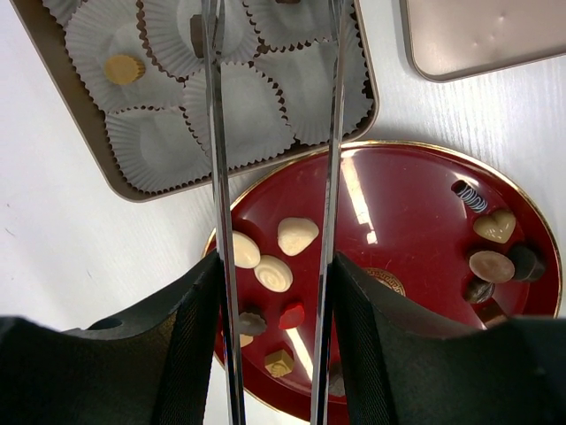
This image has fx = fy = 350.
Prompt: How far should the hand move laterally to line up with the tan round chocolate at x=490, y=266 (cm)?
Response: It's 16.8 cm right.

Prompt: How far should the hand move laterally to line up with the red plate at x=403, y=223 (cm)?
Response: It's 10.2 cm right.

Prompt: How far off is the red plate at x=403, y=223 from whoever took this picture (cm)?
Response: Roughly 28.4 cm.

